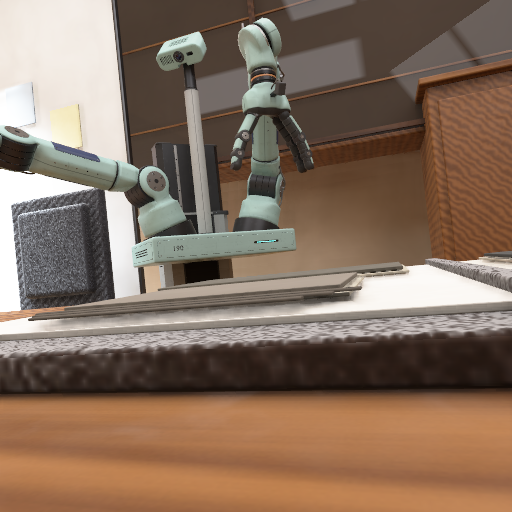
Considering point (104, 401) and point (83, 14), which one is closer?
point (104, 401)

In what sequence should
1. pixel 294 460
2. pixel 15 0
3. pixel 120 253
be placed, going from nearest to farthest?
pixel 294 460, pixel 120 253, pixel 15 0

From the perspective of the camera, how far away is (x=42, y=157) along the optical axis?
1.12m

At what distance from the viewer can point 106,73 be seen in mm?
2116

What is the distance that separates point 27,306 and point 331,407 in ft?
6.42

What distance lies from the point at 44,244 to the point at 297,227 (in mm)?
1735

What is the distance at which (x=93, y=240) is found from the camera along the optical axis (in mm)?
1716

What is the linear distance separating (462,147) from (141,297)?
5.972ft

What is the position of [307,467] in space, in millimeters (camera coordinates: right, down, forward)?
(14, 56, 112)

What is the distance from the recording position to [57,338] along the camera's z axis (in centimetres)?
26.6

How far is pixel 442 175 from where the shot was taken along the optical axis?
1858mm

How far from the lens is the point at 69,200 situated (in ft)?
5.74

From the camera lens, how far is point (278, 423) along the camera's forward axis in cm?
14.5

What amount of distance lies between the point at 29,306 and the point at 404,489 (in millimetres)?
2001

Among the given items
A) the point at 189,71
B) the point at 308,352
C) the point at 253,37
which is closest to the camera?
the point at 308,352

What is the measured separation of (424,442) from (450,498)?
0.03 m

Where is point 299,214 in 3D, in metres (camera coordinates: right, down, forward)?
(0.311, -0.296, 3.013)

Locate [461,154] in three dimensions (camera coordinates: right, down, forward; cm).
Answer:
(88.5, -43.7, 181.6)

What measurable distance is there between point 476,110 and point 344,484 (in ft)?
6.70

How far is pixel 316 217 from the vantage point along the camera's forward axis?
2977mm

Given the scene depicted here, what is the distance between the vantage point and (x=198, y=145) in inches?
61.07

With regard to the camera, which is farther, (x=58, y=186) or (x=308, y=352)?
(x=58, y=186)

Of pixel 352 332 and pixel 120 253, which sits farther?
pixel 120 253
